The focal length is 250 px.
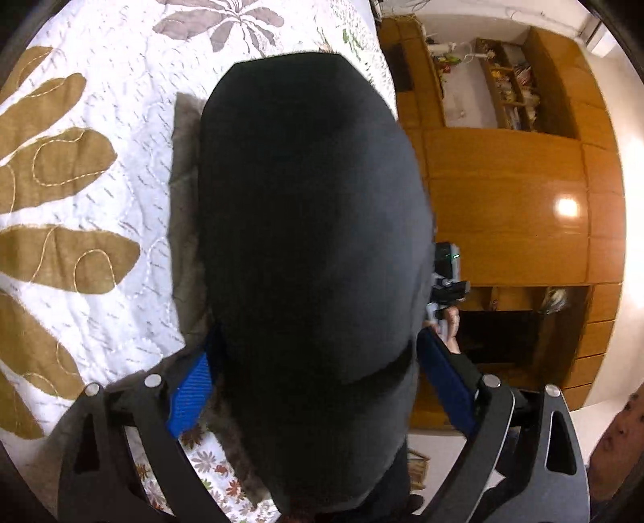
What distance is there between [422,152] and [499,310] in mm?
1374

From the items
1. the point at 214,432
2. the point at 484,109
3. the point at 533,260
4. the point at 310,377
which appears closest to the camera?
the point at 310,377

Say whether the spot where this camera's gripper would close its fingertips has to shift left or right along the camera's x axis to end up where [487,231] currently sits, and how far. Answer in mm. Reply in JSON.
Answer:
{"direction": "right", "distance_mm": 1152}

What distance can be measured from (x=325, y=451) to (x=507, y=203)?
6.122 ft

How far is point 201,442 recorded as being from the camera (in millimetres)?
121

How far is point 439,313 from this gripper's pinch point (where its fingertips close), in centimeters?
34.4

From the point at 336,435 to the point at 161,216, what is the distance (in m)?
0.149

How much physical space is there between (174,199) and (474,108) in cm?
266.5

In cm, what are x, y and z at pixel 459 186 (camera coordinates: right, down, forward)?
(94.5, -54.1, 146.5)

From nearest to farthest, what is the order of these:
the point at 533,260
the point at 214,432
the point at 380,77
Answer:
the point at 214,432, the point at 380,77, the point at 533,260

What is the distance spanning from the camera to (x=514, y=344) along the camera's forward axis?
202.7 cm

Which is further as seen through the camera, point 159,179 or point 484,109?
point 484,109

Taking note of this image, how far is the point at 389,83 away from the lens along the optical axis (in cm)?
61.0

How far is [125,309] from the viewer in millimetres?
95

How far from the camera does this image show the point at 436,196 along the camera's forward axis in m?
1.543

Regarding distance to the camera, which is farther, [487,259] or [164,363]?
[487,259]

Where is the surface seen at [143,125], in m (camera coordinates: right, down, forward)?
(-0.101, -0.079, 0.096)

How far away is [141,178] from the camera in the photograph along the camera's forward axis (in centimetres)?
10.2

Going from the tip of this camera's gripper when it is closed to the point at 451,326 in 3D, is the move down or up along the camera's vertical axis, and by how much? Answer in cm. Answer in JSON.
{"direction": "down", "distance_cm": 7.5}

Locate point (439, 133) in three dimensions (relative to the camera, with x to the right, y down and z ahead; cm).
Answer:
(82.7, -93.0, 142.8)

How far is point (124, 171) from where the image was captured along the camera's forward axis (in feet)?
0.299

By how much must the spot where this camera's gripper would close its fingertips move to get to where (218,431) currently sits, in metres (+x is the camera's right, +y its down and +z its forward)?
(-0.074, 0.084, 0.006)

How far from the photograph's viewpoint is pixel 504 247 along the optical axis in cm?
140.8

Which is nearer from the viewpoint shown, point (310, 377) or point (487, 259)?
point (310, 377)

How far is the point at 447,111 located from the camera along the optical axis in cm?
182.5

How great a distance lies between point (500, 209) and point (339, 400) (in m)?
1.827

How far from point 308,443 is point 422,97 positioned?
2.000 metres
